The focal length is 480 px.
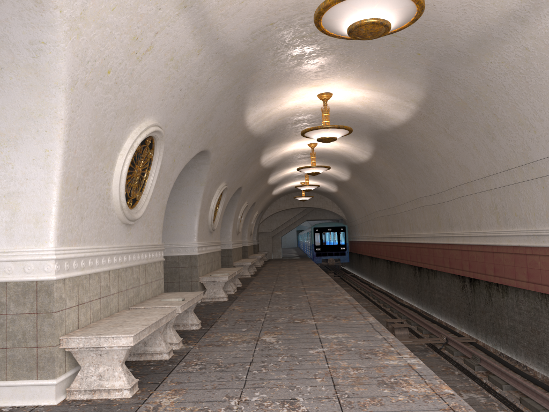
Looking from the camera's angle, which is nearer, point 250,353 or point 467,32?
point 250,353

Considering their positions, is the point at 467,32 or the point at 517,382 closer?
the point at 467,32

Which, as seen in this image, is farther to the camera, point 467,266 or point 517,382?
point 467,266

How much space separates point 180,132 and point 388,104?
14.9 feet

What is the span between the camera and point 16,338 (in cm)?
379

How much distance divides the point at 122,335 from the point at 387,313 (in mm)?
11462

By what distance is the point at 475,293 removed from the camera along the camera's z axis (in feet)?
32.0

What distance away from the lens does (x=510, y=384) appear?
667cm

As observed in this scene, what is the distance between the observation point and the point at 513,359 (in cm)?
805

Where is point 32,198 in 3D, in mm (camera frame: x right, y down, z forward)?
(-1960, -59, 3858)

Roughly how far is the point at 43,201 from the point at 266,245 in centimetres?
2623

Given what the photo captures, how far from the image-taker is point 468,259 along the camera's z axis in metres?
9.80

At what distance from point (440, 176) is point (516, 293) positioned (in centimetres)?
324

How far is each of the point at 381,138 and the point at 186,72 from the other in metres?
7.17

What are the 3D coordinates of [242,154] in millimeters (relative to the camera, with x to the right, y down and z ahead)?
(-753, -1221, 11221)

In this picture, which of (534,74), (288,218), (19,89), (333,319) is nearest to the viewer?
(19,89)

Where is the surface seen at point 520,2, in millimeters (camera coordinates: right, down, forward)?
(2503, -2067, 4831)

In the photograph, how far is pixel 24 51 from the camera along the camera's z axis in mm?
3338

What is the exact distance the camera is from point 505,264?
8135 millimetres

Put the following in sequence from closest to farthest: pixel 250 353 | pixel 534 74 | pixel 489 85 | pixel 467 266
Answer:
pixel 250 353 < pixel 534 74 < pixel 489 85 < pixel 467 266

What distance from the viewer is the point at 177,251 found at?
32.2 ft

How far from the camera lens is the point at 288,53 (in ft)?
22.5

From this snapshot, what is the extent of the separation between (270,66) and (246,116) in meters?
1.82
